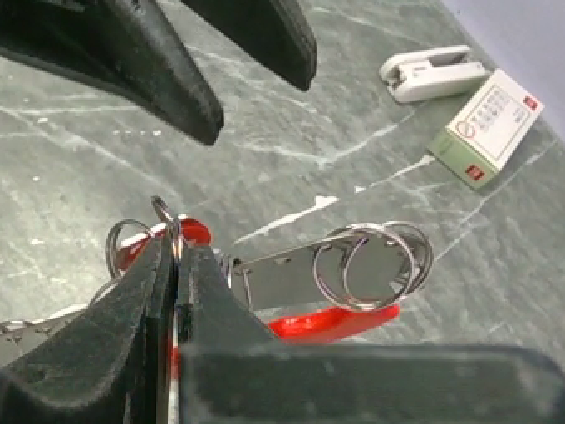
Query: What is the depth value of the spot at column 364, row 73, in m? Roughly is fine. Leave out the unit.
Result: 0.60
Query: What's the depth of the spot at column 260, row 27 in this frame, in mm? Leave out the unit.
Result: 167
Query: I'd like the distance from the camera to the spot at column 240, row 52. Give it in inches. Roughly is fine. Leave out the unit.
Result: 22
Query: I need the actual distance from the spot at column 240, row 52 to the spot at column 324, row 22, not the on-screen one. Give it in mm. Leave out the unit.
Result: 109
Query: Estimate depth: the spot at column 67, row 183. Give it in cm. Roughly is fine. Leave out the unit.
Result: 42
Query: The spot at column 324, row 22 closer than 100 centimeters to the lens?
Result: Yes.
